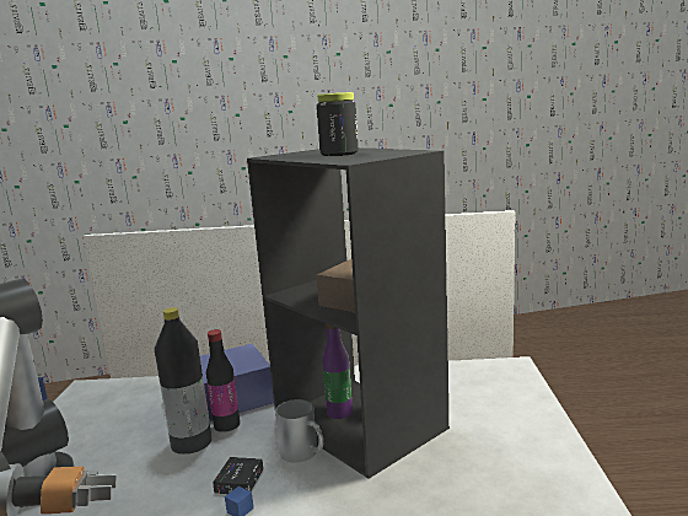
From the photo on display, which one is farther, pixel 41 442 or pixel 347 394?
pixel 347 394

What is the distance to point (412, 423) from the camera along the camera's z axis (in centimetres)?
117.1

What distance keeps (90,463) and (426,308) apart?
77.9cm

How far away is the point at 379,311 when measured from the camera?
41.55 inches

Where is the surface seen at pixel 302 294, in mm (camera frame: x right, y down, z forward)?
(-88, 79, 1261)

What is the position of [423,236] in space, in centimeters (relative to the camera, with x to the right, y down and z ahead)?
(15.2, -4.1, 110.0)

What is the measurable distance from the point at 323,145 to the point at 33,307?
0.61 m

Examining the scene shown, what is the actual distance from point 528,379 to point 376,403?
0.54m

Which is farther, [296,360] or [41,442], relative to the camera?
[296,360]

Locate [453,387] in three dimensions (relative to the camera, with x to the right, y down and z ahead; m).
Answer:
(0.275, 0.323, 1.432)

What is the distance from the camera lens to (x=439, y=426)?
123.2 cm

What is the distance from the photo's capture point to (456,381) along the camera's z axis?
4.794 ft

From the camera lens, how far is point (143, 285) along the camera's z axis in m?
1.78

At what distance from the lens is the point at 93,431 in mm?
1358

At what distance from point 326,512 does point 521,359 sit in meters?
0.76

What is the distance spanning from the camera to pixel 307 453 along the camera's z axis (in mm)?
1184

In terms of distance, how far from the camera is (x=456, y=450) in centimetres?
118.0

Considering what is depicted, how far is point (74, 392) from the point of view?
1.56 metres

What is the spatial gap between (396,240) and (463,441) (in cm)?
47.3

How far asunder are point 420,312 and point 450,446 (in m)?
0.30
